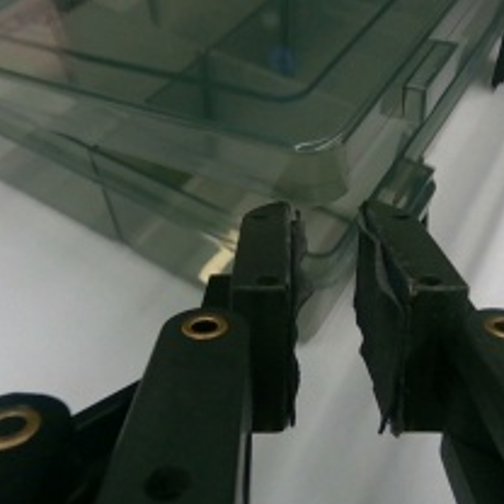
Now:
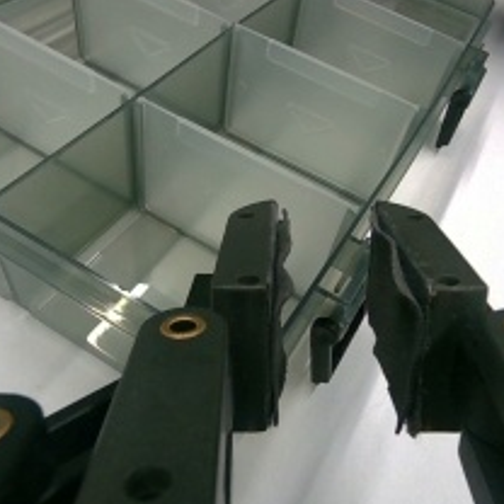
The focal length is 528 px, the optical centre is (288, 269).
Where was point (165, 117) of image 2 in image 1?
[234, 66]
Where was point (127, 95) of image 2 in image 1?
[200, 50]
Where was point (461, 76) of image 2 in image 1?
out of view
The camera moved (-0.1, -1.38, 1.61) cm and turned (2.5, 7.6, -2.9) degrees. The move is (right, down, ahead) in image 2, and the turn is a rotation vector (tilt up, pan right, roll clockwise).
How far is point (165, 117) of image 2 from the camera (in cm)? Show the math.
Same point in image 1: (234, 66)
Lens distortion: small
Corrected for the turn = (234, 66) rotated by (-2.5, -7.6, 2.9) degrees = (173, 84)
Shift in y = 84 - 117 = -33 px
Pixels from centre = 84 - 269 = -185 px
Depth = (focal length * move down - pixels from centre * move ahead) / shift = (528 * (-1.38) - (-185) * 1.61) / (-33) = (-728.64 - (-297.85)) / (-33) = -430.79 / (-33) = 13.1 cm
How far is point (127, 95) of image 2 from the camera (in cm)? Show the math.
Same point in image 1: (200, 50)
Lens distortion: small
Corrected for the turn = (200, 50) rotated by (-2.5, -7.6, 2.9) degrees = (139, 64)
Shift in y = 64 - 95 = -31 px
Pixels from centre = 64 - 269 = -205 px
Depth = (focal length * move down - pixels from centre * move ahead) / shift = (528 * (-1.38) - (-205) * 1.61) / (-31) = (-728.64 - (-330.05)) / (-31) = -398.59 / (-31) = 12.9 cm
